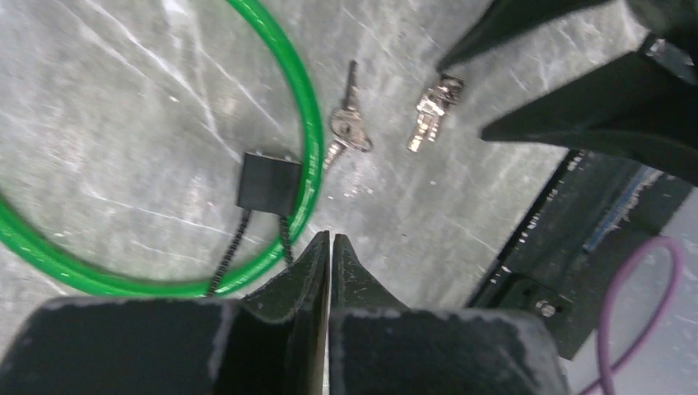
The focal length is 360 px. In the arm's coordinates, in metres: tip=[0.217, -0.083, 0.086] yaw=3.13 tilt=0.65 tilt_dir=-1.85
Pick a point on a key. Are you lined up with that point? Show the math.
Key: at (352, 139)
Going straight down, the gripper lands at: (315, 198)
Gap right in the picture ~ 0.024 m
Gap up in the picture ~ 0.034 m
Picture right, in the arm's axes = (cos(yaw), sin(yaw)) = (cos(3.13), sin(3.13)) = (-1.000, 0.012)
Picture up, in the arm's axes = (-sin(yaw), cos(yaw)) = (-0.012, -1.000)
Move = gap right * picture right + gap up * picture up = 0.024 * (-1.000, 0.012) + 0.034 * (-0.012, -1.000) = (-0.024, -0.034) m
Target = tip + move = (0.217, -0.083) + (-0.024, -0.034) = (0.193, -0.117) m
Distance to move = sqrt((-0.024)**2 + (-0.034)**2) = 0.042 m
Lined up (within 0.02 m)? 0.042 >= 0.02, so no
